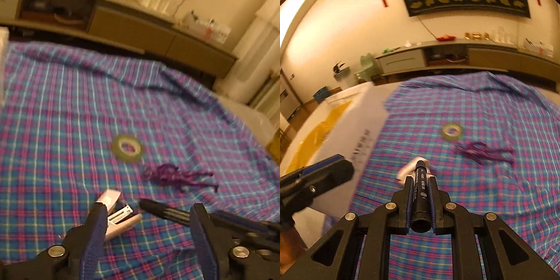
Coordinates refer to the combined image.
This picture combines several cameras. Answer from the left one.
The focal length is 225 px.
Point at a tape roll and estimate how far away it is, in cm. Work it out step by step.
Pixel: (128, 148)
Edge pixels: (116, 136), (139, 161)
Apparent size = √((139 - 116)² + (161 - 136)²) = 34 px
Real size ≈ 4.9 cm
Distance from the camera = focal length · real size / apparent size = 225 · 4.9 / 34 = 32.4 cm
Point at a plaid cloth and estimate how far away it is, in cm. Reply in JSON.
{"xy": [84, 98], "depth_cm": 36.7}
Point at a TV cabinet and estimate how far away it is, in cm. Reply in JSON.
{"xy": [77, 7], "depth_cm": 136.0}
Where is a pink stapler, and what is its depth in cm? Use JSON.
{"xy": [118, 217], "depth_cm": 22.3}
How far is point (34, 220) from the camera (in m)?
0.20
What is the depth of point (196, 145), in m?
0.39
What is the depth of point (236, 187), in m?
0.38
